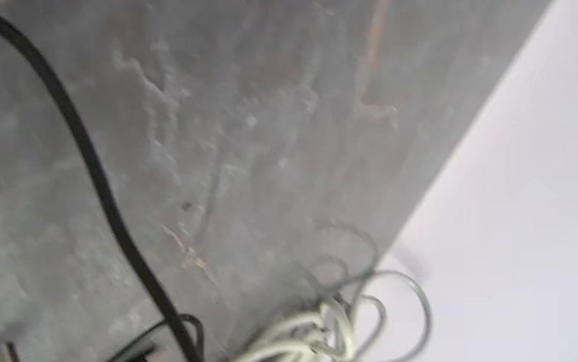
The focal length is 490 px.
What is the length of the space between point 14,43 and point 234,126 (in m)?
0.082

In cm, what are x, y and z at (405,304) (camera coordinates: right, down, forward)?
(11.5, 11.9, 54.0)

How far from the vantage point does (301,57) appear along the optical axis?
0.161 meters

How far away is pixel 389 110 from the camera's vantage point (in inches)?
9.72

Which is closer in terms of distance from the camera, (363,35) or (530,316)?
(363,35)

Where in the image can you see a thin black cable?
[89, 156]

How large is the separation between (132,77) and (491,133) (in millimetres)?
368

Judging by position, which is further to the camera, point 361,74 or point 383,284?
point 383,284

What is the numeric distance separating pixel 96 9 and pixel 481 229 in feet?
1.387

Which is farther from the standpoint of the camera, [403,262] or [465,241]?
[403,262]

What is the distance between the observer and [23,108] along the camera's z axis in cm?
9.6

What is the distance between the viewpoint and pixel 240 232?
0.216m

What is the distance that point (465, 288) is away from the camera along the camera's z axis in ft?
1.616

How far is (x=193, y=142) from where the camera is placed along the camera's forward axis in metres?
0.148

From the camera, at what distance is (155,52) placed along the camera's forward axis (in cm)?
11.4

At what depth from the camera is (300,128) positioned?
193mm

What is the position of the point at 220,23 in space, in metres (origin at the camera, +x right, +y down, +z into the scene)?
(-0.018, -0.038, 0.123)

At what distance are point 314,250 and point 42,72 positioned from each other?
0.235 m
